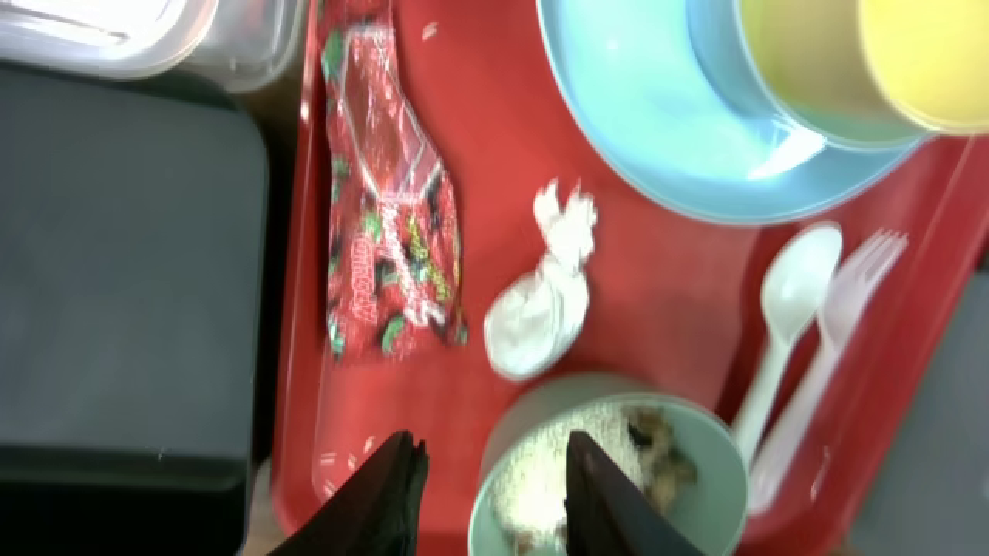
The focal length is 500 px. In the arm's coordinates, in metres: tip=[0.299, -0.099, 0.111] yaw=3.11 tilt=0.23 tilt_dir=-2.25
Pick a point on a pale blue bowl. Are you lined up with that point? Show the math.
Pale blue bowl: at (699, 139)
Spot straight below the gripper: (454, 284)
Offset right in the image: about 0.099 m
Offset up in the image: about 0.059 m
Image right, in the arm's axes = (cos(yaw), sin(yaw)) = (cos(3.11), sin(3.11)) = (-1.000, 0.032)
Image up, in the arm's axes = (-sin(yaw), cos(yaw)) = (-0.032, -1.000)
Move = offset right * image right + offset up * image up = 0.099 * (-1.000, 0.032) + 0.059 * (-0.032, -1.000) = (-0.101, -0.056) m
Target = tip + move = (0.299, -0.099) + (-0.101, -0.056) = (0.198, -0.155) m
Length of the move = sqrt((-0.101)^2 + (-0.056)^2) = 0.115 m
Lined up (within 0.02 m)? 0.115 >= 0.02, so no
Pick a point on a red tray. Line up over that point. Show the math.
Red tray: at (674, 331)
Spot straight below the gripper: (454, 284)
Offset right in the image: about 0.102 m
Offset up in the image: about -0.028 m
Image right, in the arm's axes = (cos(yaw), sin(yaw)) = (cos(3.11), sin(3.11)) = (-1.000, 0.032)
Image up, in the arm's axes = (-sin(yaw), cos(yaw)) = (-0.032, -1.000)
Move = offset right * image right + offset up * image up = 0.102 * (-1.000, 0.032) + (-0.028) * (-0.032, -1.000) = (-0.101, 0.031) m
Target = tip + move = (0.299, -0.099) + (-0.101, 0.031) = (0.198, -0.068) m
Length of the move = sqrt((-0.101)^2 + 0.031^2) = 0.106 m
Lined up to begin with (within 0.02 m)? 0.106 >= 0.02, so no
